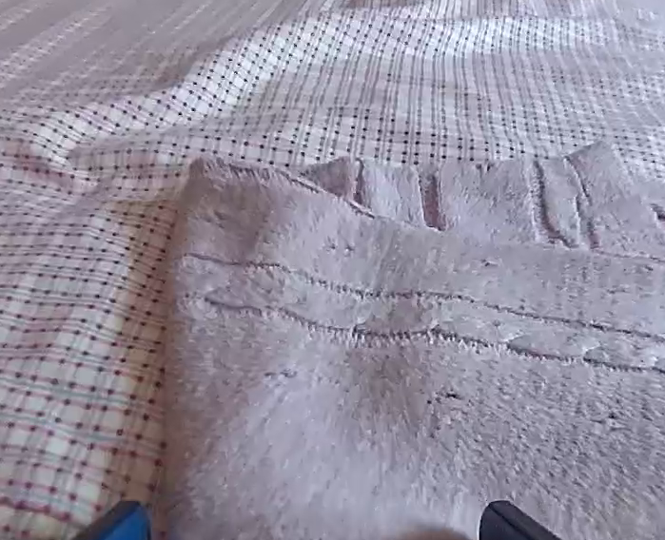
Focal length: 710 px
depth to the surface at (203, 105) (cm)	35.3
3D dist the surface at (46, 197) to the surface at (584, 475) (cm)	23.8
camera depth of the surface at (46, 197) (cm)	28.7
